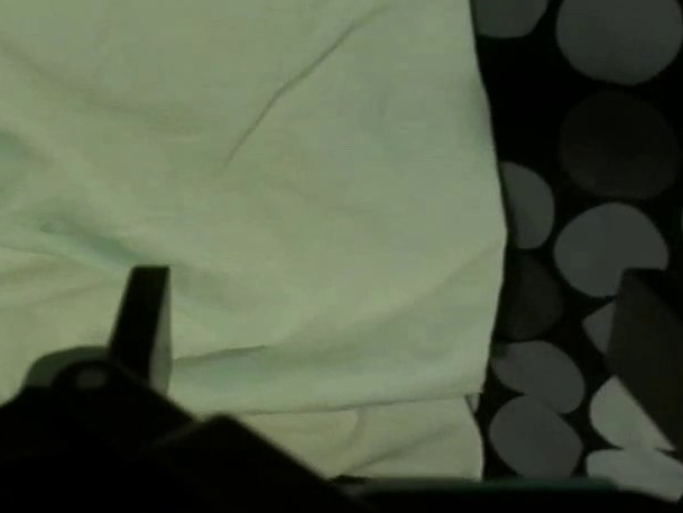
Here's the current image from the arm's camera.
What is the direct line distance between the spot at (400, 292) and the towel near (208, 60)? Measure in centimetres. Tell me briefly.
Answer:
It comes to 13.5 cm.
